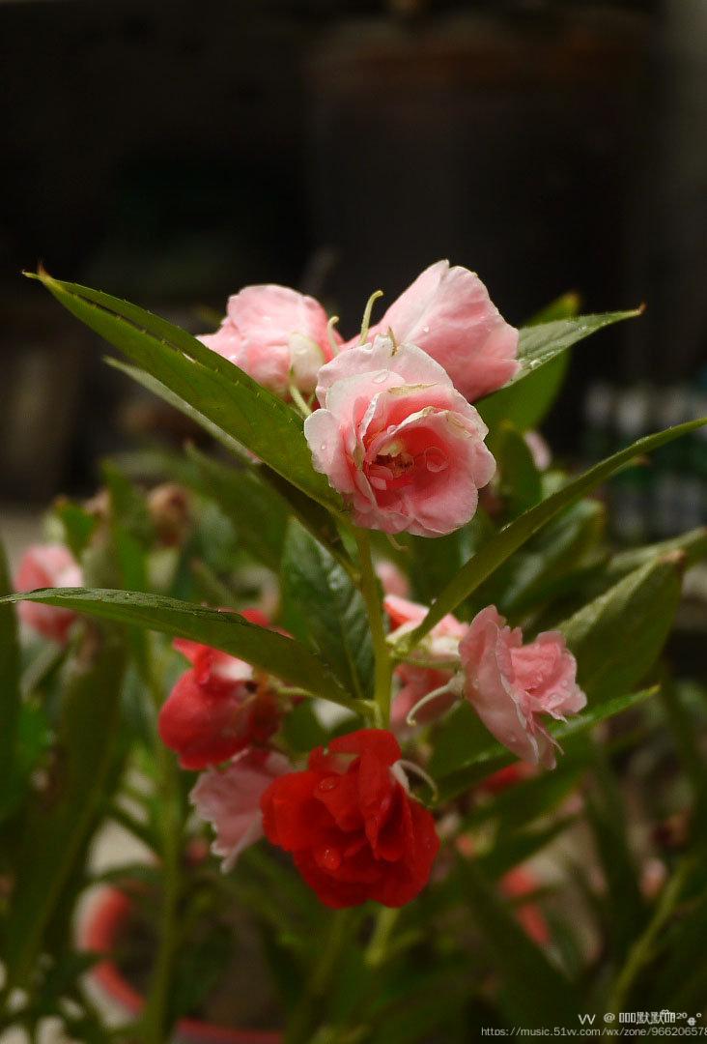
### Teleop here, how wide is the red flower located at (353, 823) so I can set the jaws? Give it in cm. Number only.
3.8

